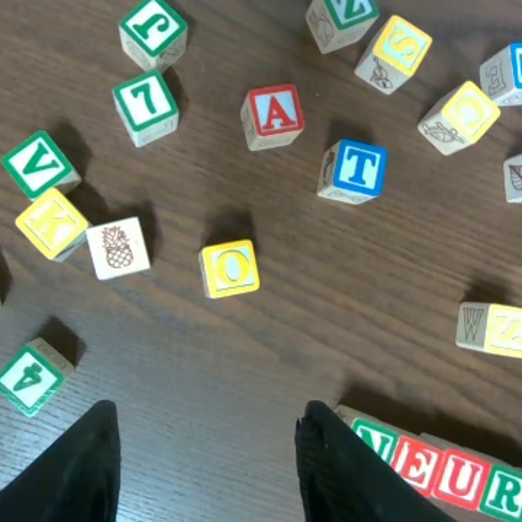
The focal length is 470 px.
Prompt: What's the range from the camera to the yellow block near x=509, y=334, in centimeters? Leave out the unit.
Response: 28.6

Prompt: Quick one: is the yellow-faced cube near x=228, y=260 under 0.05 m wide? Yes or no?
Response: yes

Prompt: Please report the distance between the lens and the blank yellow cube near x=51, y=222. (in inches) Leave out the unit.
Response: 10.4

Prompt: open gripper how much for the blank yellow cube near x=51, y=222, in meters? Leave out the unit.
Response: 0.034

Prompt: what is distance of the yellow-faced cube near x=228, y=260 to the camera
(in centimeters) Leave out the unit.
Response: 27.2

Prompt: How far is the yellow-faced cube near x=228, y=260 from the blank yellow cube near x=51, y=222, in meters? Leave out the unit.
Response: 0.102

